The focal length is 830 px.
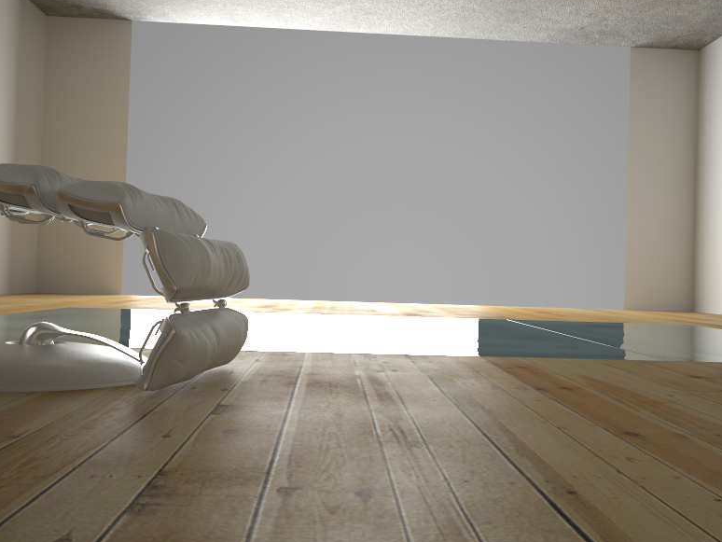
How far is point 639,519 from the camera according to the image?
79cm

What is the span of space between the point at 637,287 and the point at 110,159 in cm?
492

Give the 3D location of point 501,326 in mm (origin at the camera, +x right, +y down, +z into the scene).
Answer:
(713, 279, 4168)

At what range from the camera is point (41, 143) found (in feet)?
24.3

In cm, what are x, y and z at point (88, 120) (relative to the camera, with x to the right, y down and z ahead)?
(-241, -133, 744)

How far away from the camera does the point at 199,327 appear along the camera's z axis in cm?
161

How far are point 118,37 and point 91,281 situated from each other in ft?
7.14

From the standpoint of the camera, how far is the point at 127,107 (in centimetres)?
744

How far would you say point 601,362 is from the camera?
2.38 metres

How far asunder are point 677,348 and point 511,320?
1827 mm

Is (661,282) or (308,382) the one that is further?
(661,282)

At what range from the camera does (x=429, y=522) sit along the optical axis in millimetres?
770

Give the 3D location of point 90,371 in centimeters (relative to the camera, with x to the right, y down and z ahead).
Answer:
(-52, 19, 162)

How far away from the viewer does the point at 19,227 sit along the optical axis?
6.98 metres

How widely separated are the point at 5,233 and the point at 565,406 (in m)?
6.12

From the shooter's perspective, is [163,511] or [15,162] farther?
[15,162]

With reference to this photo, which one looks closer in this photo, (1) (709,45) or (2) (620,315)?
(2) (620,315)

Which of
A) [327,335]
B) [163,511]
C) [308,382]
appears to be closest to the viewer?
[163,511]

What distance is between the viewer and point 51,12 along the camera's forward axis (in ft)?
24.0

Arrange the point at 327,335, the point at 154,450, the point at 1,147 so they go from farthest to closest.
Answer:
the point at 1,147 > the point at 327,335 > the point at 154,450

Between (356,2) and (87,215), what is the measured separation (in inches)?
219

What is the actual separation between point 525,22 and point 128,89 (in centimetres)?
354

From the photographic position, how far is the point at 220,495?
2.79 feet
